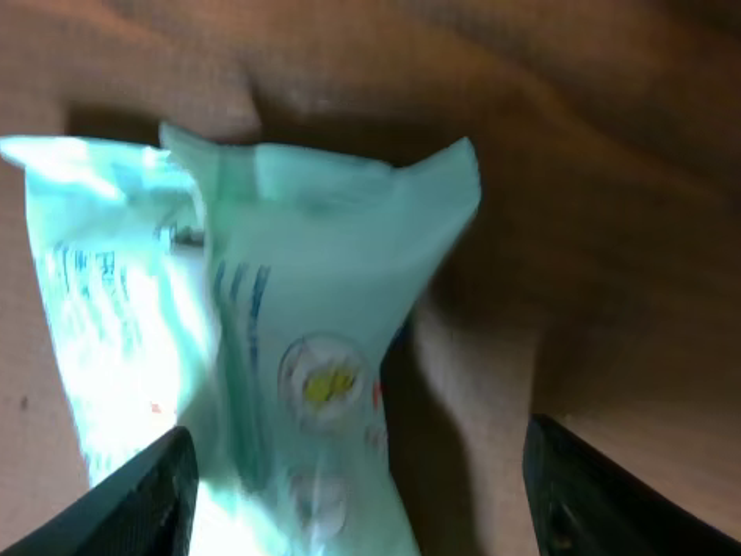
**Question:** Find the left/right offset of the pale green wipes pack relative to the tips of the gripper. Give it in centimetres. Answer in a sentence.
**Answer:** Measured left/right from the fingertips, the pale green wipes pack sits 1.8 cm to the left.

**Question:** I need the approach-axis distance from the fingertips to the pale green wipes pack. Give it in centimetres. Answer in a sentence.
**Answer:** The fingertips would draw level with the pale green wipes pack after a forward move of 0.9 cm.

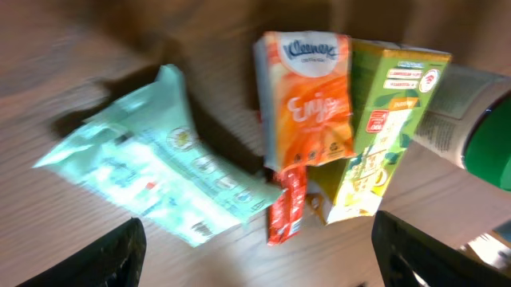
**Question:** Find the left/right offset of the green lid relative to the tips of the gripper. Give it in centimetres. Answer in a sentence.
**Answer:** Measured left/right from the fingertips, the green lid sits 14.0 cm to the right.

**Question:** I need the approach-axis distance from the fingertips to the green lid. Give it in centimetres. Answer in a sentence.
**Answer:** The fingertips would draw level with the green lid after a forward move of 6.7 cm.

